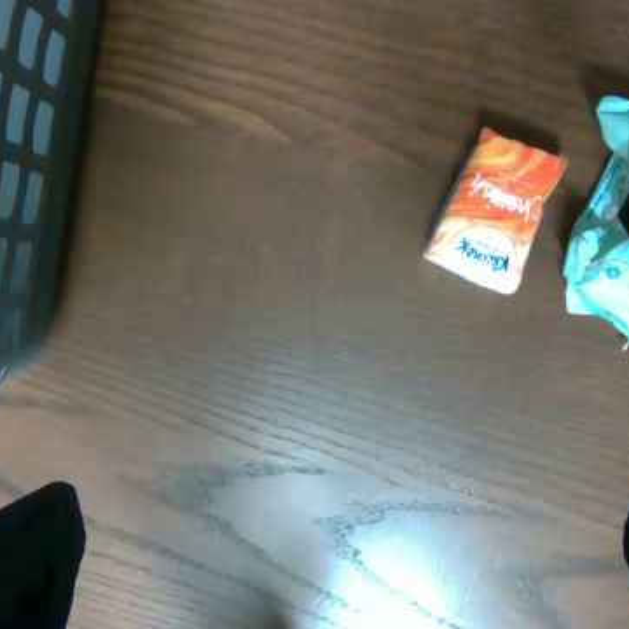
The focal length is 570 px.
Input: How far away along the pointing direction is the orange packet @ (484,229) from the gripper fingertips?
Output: ~0.206 meters
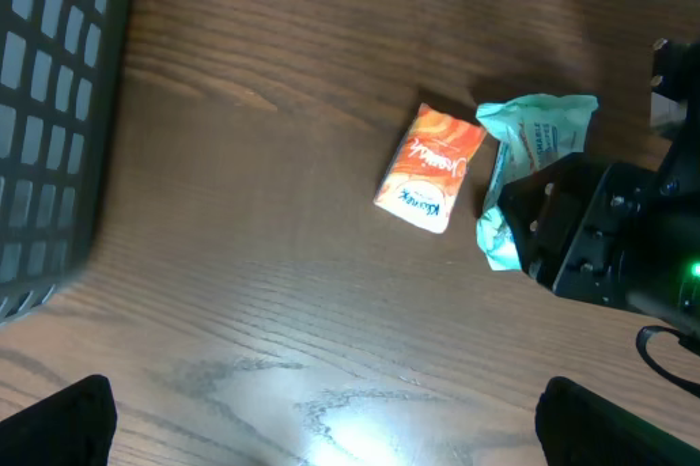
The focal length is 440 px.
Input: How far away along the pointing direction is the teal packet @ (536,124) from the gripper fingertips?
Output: ~0.222 meters
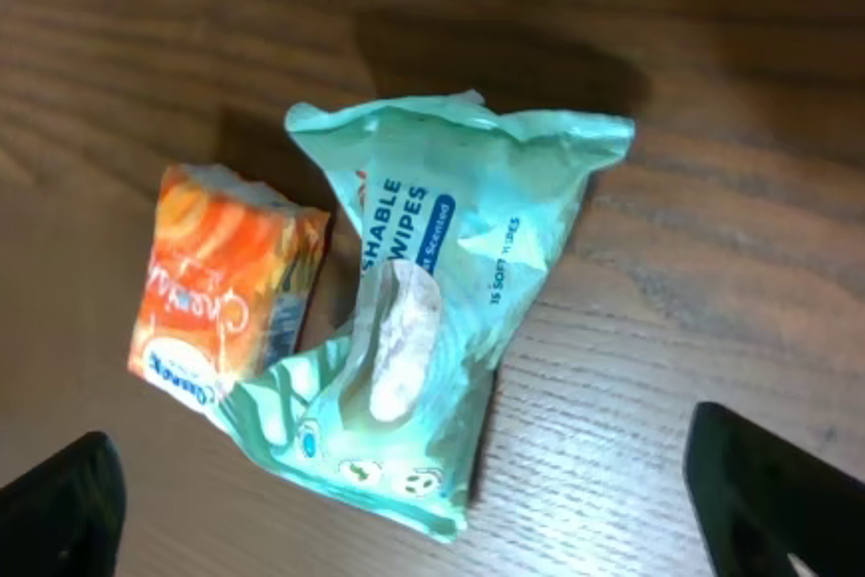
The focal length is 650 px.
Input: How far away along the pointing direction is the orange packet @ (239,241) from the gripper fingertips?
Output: ~0.096 meters
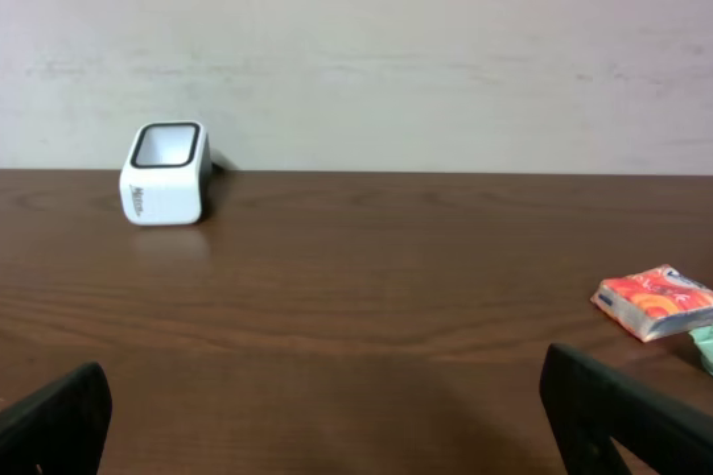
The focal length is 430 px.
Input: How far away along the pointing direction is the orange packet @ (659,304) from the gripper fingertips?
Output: ~0.196 meters
